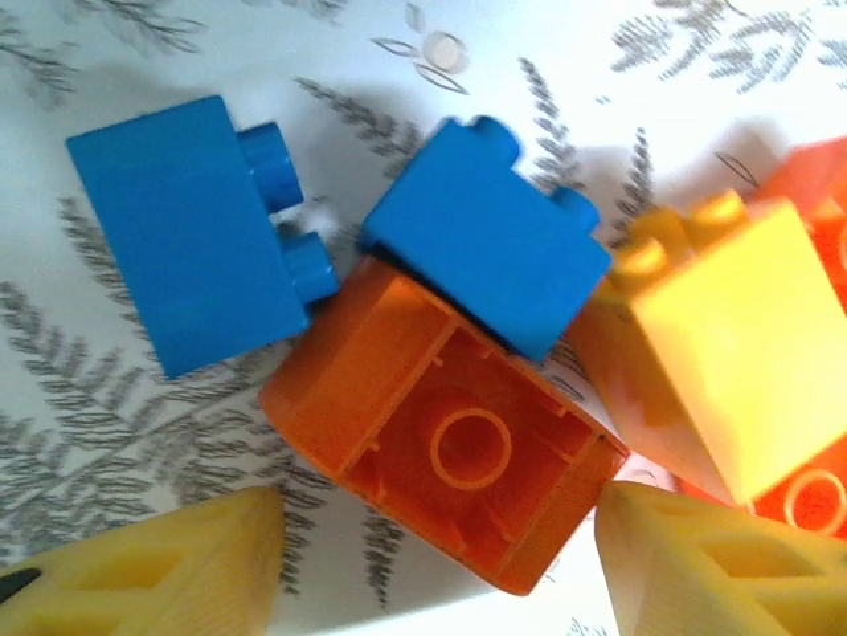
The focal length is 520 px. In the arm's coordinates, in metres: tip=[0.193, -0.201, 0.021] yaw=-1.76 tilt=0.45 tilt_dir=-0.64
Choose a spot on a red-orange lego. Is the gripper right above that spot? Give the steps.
Red-orange lego: pixel (399, 398)
Spot straight below the gripper: (437, 507)
Offset right in the picture: about -0.010 m
Offset up in the picture: about 0.024 m
Picture right, in the arm's axes = (cos(yaw), sin(yaw)) = (cos(-1.76), sin(-1.76)) = (-0.188, -0.982)
Picture up, in the arm's axes = (-sin(yaw), cos(yaw)) = (0.982, -0.188)
Move = offset right * picture right + offset up * picture up = -0.010 * (-0.188, -0.982) + 0.024 * (0.982, -0.188) = (0.025, 0.005) m
Target = tip + move = (0.193, -0.201) + (0.025, 0.005) = (0.218, -0.196) m
Length of the move = sqrt(0.025^2 + 0.005^2) = 0.025 m
Lined up (within 0.02 m)? 0.025 >= 0.02, so no
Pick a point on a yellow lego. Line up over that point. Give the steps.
Yellow lego: pixel (710, 338)
Spot straight below the gripper: (437, 507)
Offset right in the picture: about 0.038 m
Offset up in the picture: about 0.032 m
Picture right, in the arm's axes = (cos(yaw), sin(yaw)) = (cos(-1.76), sin(-1.76)) = (-0.188, -0.982)
Picture up, in the arm's axes = (-sin(yaw), cos(yaw)) = (0.982, -0.188)
Move = offset right * picture right + offset up * picture up = 0.038 * (-0.188, -0.982) + 0.032 * (0.982, -0.188) = (0.024, -0.043) m
Target = tip + move = (0.193, -0.201) + (0.024, -0.043) = (0.217, -0.244) m
Length of the move = sqrt(0.024^2 + (-0.043)^2) = 0.049 m
Already lined up (within 0.02 m)? 0.049 >= 0.02, so no
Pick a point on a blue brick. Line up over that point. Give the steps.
Blue brick: pixel (510, 251)
Spot straight below the gripper: (437, 507)
Offset right in the picture: about 0.006 m
Offset up in the picture: about 0.044 m
Picture right, in the arm's axes = (cos(yaw), sin(yaw)) = (cos(-1.76), sin(-1.76)) = (-0.188, -0.982)
Picture up, in the arm's axes = (-sin(yaw), cos(yaw)) = (0.982, -0.188)
Move = offset right * picture right + offset up * picture up = 0.006 * (-0.188, -0.982) + 0.044 * (0.982, -0.188) = (0.042, -0.014) m
Target = tip + move = (0.193, -0.201) + (0.042, -0.014) = (0.235, -0.215) m
Length of the move = sqrt(0.042^2 + (-0.014)^2) = 0.044 m
Already lined up (within 0.02 m)? 0.044 >= 0.02, so no
